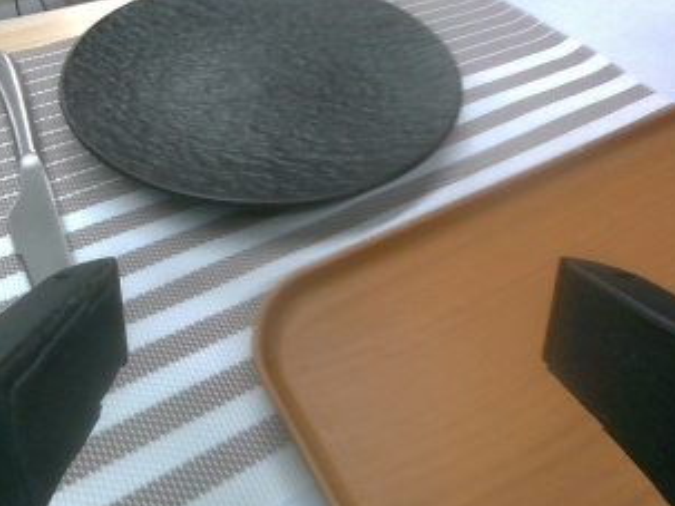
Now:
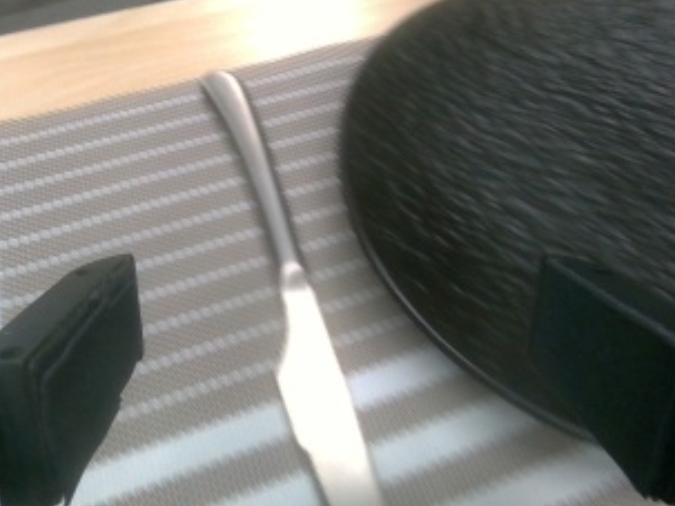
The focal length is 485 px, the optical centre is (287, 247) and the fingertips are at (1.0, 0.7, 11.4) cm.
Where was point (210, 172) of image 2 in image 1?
out of view
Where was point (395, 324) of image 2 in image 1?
[111, 181]
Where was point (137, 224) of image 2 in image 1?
out of view
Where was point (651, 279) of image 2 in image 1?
[288, 132]
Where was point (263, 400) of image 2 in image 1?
out of view
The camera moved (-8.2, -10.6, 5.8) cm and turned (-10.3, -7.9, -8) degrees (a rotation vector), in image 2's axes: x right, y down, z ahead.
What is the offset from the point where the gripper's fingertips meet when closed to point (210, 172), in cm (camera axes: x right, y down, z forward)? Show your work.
In image 1: out of view, so can't triangulate
Depth by eye ≈ 19.7 cm
Right of the camera = (x - centre x) × depth / focal length = (210 - 287) × 19.7 / 485 = -3.1 cm
Down from the camera = (y - centre y) × depth / focal length = (172 - 247) × 19.7 / 485 = -3.0 cm
From the fingertips = (right, down, depth) - fingertips = (-3.1, -3.0, 19.7) - (1.0, 0.7, 11.4) = (-4.1, -3.7, 8.3) cm
If I closed now, would that point be between the fingertips? no
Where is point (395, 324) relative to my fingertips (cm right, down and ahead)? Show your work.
In image 1: (111, 181)
Lens distortion: small
Corrected for the turn = (111, 181) rotated by (10.3, 7.9, 8) degrees = (194, 74)
Disparity in y = 74 - 324 = -250 px
Pixels from centre = 74 - 247 = -173 px
Depth = (focal length × move down - pixels from centre × move ahead) / disparity = (485 × (-10.6) - (-173) × 5.8) / (-250) = (-5141 - (-1003.4)) / (-250) = -4137.6 / (-250) = 16.6 cm
Right of the camera = (x - centre x) × depth / focal length = (395 - 287) × 16.6 / 485 = 3.7 cm
Down from the camera = (y - centre y) × depth / focal length = (324 - 247) × 16.6 / 485 = 2.6 cm
From the fingertips = (right, down, depth) - fingertips = (3.7, 2.6, 16.6) - (1.0, 0.7, 11.4) = (2.7, 1.9, 5.2) cm
If I closed now, would that point be between the fingertips? no
